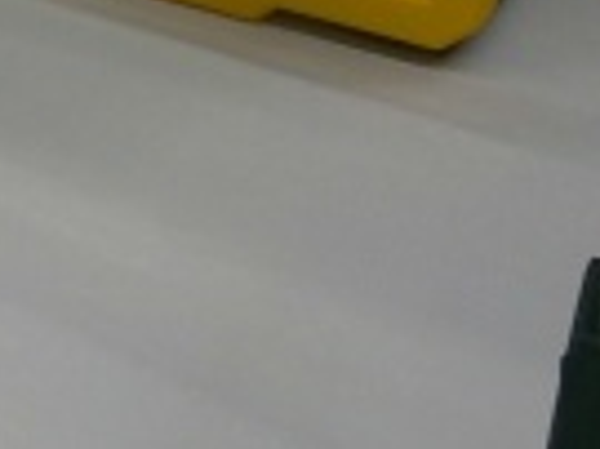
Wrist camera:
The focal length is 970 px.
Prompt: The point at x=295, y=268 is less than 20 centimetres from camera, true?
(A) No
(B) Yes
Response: (A) No

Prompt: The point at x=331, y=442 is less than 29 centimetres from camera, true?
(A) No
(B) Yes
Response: (B) Yes

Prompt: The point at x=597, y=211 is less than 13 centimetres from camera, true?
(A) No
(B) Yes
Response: (A) No

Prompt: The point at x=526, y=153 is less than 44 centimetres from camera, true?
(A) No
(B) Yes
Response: (B) Yes

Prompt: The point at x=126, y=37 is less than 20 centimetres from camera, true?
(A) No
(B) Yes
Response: (A) No

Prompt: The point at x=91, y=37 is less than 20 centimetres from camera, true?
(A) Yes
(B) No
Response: (B) No

